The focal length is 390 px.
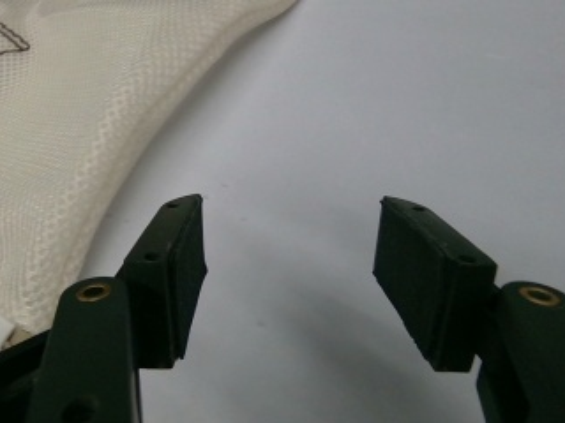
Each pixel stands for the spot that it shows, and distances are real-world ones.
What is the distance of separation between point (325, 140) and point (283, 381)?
0.101m

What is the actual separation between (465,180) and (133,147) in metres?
0.146

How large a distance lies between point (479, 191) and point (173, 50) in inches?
6.15

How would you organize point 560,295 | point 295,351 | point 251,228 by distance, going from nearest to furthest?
point 560,295
point 295,351
point 251,228

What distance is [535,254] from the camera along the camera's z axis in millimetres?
132

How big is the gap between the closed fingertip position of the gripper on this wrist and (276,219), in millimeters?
43

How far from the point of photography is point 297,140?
0.573ft

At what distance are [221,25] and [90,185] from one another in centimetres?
11.0

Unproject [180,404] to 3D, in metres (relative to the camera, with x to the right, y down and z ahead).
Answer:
(-0.034, 0.064, 0.124)

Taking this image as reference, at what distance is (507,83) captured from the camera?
0.173 metres

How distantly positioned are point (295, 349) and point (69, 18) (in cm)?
25.8

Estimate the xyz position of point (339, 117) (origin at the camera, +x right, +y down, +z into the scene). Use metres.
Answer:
(0.026, -0.043, 0.178)

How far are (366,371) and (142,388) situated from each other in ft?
0.248

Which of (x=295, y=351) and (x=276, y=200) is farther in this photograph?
(x=276, y=200)

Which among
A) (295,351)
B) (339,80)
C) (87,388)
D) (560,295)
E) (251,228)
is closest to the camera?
(87,388)

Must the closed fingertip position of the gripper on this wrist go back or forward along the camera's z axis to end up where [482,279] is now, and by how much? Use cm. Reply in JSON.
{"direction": "back", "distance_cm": 4.0}

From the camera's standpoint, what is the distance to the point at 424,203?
0.488 feet

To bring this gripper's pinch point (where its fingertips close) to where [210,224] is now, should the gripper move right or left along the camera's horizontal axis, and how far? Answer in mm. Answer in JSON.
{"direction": "left", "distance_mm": 31}

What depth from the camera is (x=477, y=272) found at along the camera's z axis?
72 mm

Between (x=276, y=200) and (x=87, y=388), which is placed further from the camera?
(x=276, y=200)

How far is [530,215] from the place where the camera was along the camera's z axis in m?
0.140

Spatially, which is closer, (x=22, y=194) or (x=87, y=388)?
(x=87, y=388)

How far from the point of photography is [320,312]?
0.436ft

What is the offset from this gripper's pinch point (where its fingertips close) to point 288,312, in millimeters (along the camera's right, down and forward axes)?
(1, 29, 22)

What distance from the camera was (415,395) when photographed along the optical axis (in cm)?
11.6

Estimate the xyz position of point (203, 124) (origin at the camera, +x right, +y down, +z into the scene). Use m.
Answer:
(-0.039, -0.043, 0.188)

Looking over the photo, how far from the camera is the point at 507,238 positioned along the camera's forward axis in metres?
0.137
